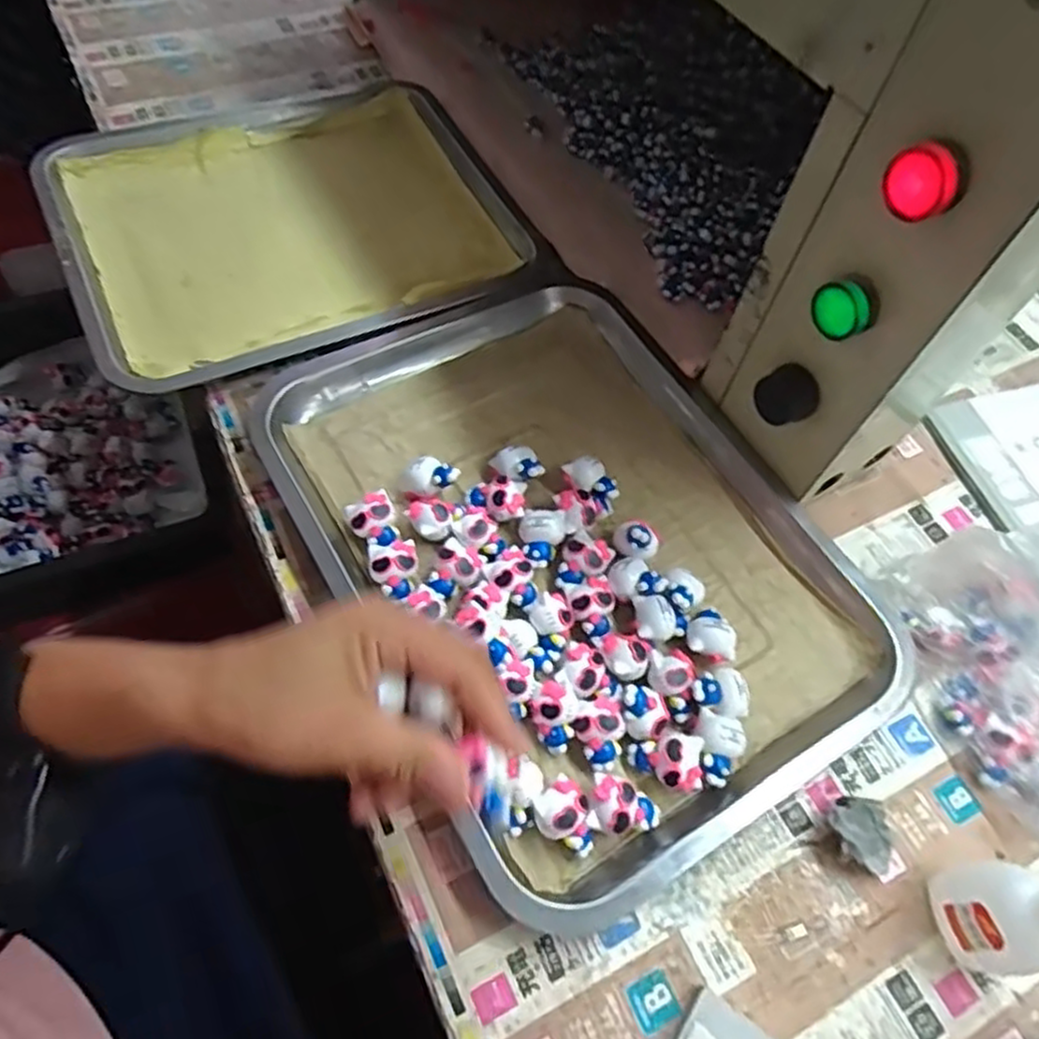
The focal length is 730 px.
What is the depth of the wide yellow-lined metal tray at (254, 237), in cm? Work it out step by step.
Opposite edges: (71, 296), (484, 170)
Physical size ≈ 32.7 cm
Apparent size = √((484 - 71)² + (296 - 170)²) = 432 px
Distance from the camera = focal length × physical size / apparent size = 730 × 32.7 / 432 = 55.3 cm
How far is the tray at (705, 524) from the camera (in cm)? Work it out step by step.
Opposite edges: (371, 339), (664, 892)
Physical size ≈ 36.3 cm
Apparent size = √((664 - 371)² + (892 - 339)²) = 626 px
Distance from the camera = focal length × physical size / apparent size = 730 × 36.3 / 626 = 42.3 cm
